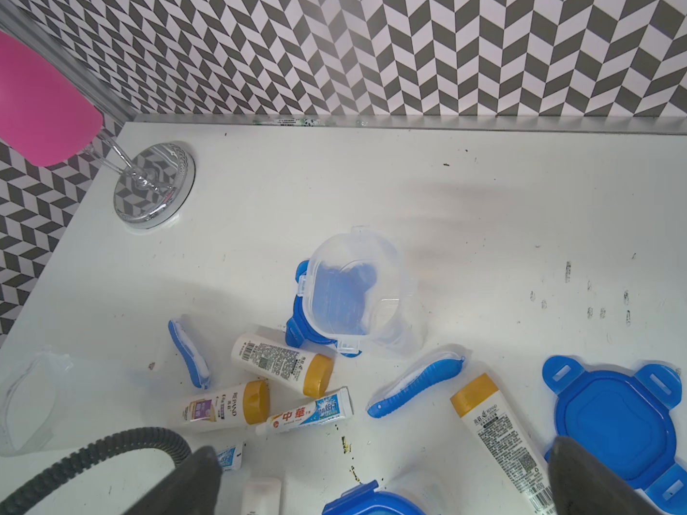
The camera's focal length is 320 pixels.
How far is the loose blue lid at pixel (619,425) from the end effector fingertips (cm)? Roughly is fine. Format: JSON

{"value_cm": 28}

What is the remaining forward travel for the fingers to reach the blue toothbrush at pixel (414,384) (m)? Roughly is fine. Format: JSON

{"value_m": 0.18}

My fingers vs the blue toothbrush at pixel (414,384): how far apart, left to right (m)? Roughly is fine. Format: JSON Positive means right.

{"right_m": 0.05}

